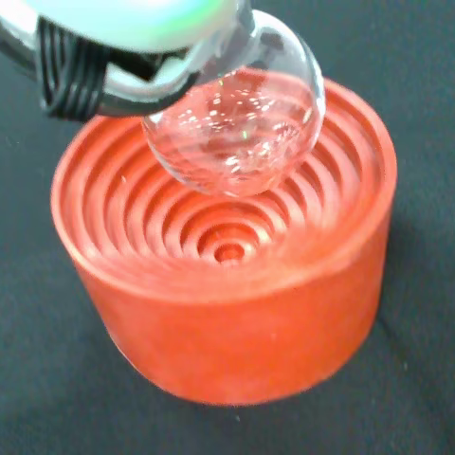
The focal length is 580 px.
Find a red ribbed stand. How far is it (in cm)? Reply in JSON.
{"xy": [236, 284], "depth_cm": 13.7}
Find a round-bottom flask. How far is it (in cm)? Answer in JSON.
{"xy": [240, 122], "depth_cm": 14.6}
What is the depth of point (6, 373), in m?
0.186
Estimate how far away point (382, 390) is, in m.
0.163
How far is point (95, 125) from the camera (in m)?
0.182
